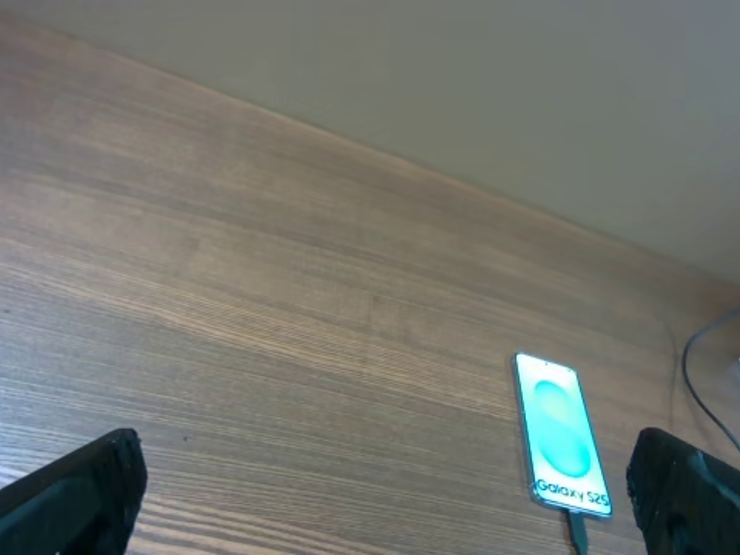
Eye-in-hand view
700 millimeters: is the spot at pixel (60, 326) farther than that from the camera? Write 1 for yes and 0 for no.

0

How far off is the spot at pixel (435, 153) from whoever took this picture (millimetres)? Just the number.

678

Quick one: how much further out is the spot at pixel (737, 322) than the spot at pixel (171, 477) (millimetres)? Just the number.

398

